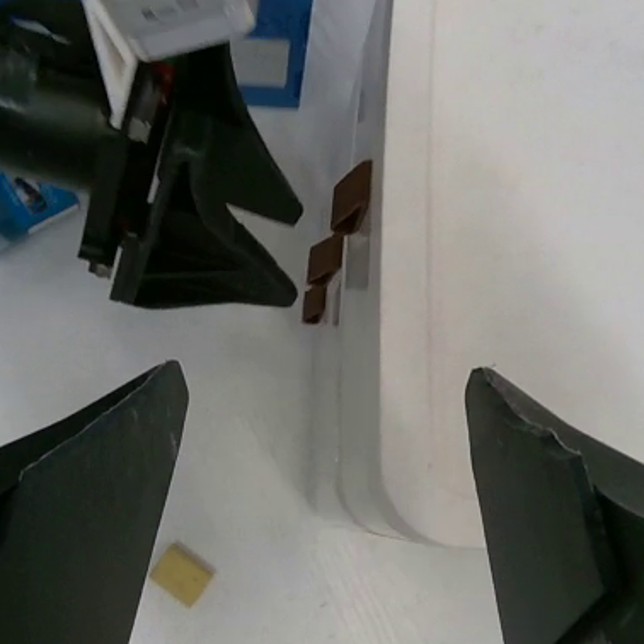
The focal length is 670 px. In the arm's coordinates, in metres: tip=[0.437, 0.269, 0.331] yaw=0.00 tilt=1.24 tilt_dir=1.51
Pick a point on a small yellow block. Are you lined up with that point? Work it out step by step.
Small yellow block: at (179, 571)
Spot straight below the gripper: (259, 492)
Offset right in the image: about -0.047 m
Offset up in the image: about -0.048 m
Image right, in the arm's axes = (cos(yaw), sin(yaw)) = (cos(0.00), sin(0.00)) = (1.000, 0.000)
Image up, in the arm's axes = (-sin(yaw), cos(yaw)) = (0.000, 1.000)
Move = offset right * image right + offset up * image up = -0.047 * (1.000, 0.000) + (-0.048) * (0.000, 1.000) = (-0.047, -0.048) m
Goal = tip + move = (0.437, 0.269) + (-0.047, -0.048) = (0.390, 0.221) m
Distance to move = sqrt((-0.047)^2 + (-0.048)^2) = 0.067 m
Lined up (within 0.02 m)? 0.067 >= 0.02, so no
